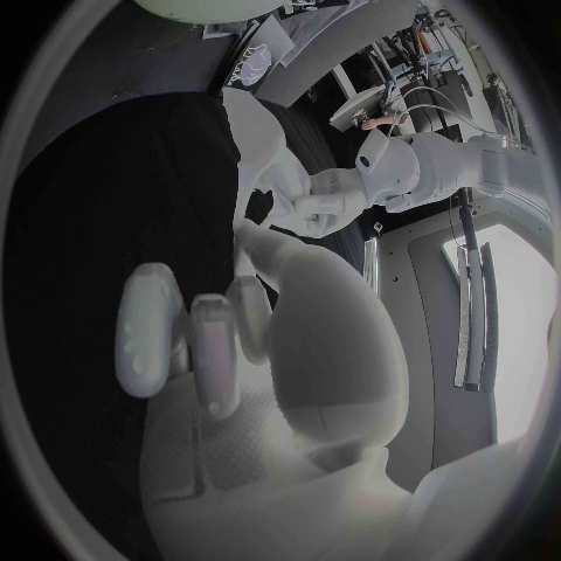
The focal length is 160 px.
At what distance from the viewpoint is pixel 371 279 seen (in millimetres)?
1803

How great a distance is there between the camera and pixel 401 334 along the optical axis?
116.2cm
